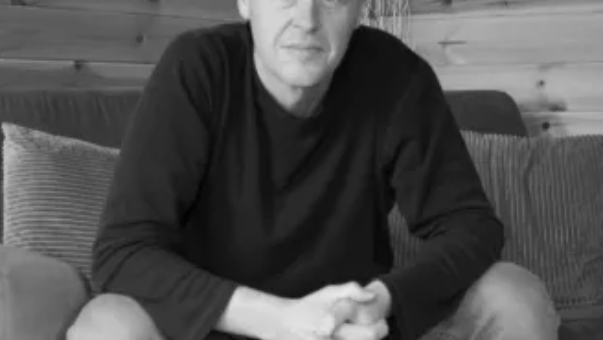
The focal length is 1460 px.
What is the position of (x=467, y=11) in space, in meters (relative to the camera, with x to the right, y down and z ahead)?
(0.44, -0.42, 3.89)

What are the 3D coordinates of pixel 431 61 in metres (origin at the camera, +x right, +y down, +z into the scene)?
(0.35, -0.30, 3.98)

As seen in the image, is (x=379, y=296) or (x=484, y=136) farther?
(x=484, y=136)

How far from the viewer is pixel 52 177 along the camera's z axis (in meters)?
2.59

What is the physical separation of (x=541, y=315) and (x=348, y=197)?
0.36 meters

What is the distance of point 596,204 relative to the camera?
10.3 ft

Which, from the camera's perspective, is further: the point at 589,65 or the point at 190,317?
the point at 589,65

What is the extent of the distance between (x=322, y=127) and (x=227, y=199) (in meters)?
0.20

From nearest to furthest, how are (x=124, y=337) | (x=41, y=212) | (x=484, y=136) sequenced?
(x=124, y=337), (x=41, y=212), (x=484, y=136)

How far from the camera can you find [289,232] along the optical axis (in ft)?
7.51

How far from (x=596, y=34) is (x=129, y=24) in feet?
3.82

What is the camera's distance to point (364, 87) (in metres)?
2.39

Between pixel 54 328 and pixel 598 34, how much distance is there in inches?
77.2

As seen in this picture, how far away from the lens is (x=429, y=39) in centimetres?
396

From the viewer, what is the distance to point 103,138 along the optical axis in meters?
2.89

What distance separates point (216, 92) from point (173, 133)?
11cm

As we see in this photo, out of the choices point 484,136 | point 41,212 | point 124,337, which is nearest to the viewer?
point 124,337

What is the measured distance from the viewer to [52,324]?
2.13 m

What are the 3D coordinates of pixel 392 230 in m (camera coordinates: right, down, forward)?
(0.19, 0.12, 2.98)

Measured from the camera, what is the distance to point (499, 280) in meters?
2.28

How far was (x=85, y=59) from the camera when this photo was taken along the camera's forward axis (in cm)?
345

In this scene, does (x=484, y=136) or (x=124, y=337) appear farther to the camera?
(x=484, y=136)

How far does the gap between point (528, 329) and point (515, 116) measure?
4.12ft
